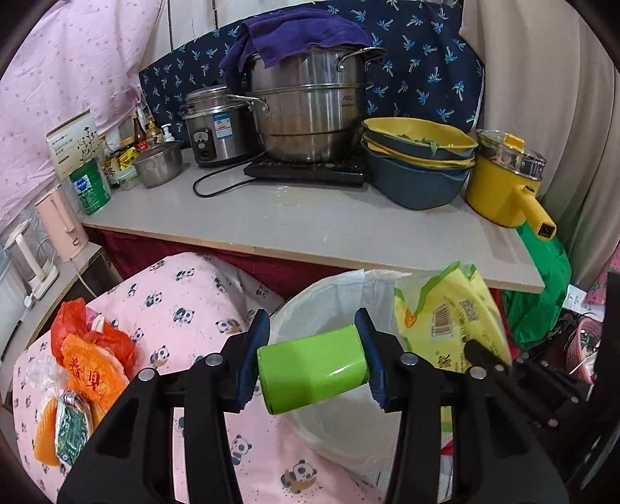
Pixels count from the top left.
What's the z-distance of the surface at (289, 441) from the camera in centimetres? A rough figure will do. -> Approximately 17 cm.
Tell me the distance from the viewpoint to the surface at (250, 363). Give it in centimetres. A rough figure will do. -> The depth is 8 cm.
Can you tell how far the surface at (179, 366) is from the camera in centimetres? A rough figure will do. -> 24 cm.
Give the depth of the surface at (452, 271) relative to the camera. Give it in centimetres. A rough figure will do. -> The surface at (452, 271) sits about 16 cm away.
Guess how far the surface at (450, 105) is from the lens. Give it in centimetres. A rough figure will do. -> 50 cm from the camera.
Along the viewing direction, how far away is the surface at (351, 374) in centimetres? A rough figure will do. -> I'd say 9 cm.
